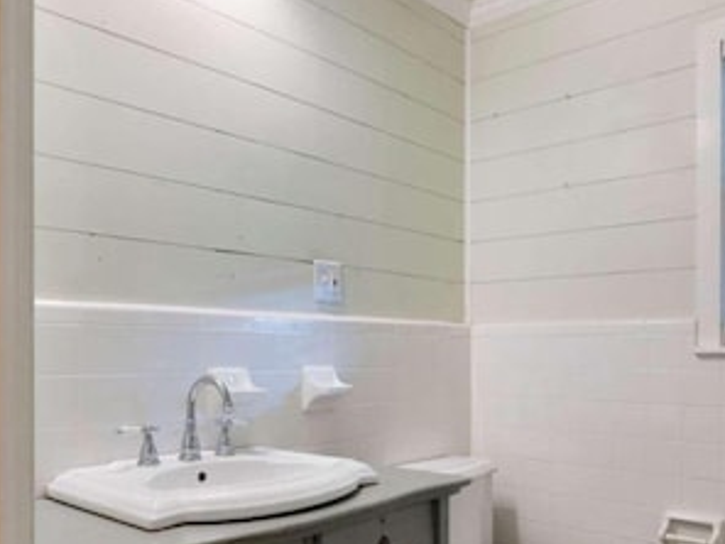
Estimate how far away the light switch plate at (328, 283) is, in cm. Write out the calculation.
Endpoints: (328, 259), (330, 306)
Physical size ≈ 14.1 cm
Size in pixels = sqrt((330 - 328)^2 + (306 - 259)^2) = 47 px
Focal length ≈ 730 px
Distance from the camera = focal length * physical size / size in pixels = 730 * 14.1 / 47 = 219.0 cm
